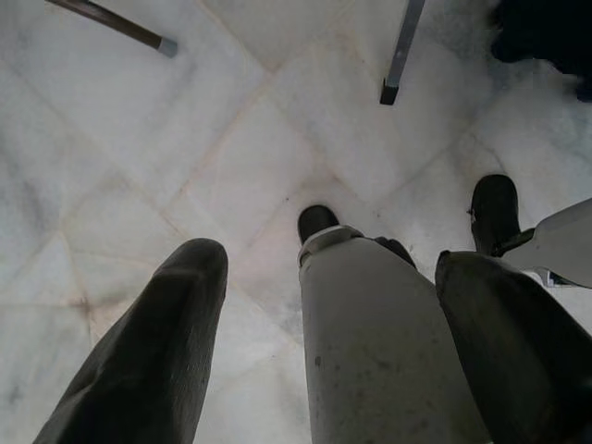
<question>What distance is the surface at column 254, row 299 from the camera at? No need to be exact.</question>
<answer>647 mm</answer>
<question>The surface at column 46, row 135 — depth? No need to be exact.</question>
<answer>626 mm</answer>
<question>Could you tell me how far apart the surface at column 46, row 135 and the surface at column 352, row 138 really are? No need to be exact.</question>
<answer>511 mm</answer>
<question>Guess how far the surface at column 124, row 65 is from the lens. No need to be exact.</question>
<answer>605 mm</answer>
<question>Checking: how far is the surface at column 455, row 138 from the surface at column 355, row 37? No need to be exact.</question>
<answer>226 mm</answer>
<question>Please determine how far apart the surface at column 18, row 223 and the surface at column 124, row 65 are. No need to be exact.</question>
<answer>330 mm</answer>
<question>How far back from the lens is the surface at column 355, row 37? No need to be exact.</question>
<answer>589 mm</answer>
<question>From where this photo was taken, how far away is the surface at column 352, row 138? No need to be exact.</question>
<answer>610 mm</answer>
